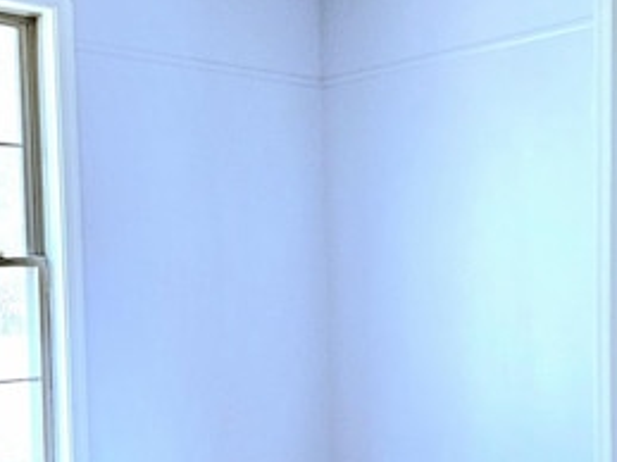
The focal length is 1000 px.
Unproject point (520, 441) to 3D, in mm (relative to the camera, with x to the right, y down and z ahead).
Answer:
(777, 772, 3571)

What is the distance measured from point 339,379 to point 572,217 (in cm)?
135

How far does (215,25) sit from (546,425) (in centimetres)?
199

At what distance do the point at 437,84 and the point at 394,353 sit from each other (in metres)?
1.08

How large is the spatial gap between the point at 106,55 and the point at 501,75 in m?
1.42

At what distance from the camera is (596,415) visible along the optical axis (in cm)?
332

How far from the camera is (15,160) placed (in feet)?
11.5

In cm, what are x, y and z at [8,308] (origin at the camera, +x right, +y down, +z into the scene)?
(-103, 27, 345)

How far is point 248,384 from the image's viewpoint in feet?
13.2

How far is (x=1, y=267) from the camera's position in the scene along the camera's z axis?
3.41 metres

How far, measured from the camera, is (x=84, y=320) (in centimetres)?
353

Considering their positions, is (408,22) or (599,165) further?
(408,22)

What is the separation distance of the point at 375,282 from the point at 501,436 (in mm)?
863

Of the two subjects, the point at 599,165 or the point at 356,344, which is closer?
the point at 599,165

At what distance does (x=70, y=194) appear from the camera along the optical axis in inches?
138

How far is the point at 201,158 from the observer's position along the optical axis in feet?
12.8

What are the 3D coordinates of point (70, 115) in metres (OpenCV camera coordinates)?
(-0.82, -0.39, 3.53)

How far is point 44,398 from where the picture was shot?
137 inches

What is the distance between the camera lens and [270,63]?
4175mm

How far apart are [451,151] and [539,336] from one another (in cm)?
80

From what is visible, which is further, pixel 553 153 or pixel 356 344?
pixel 356 344
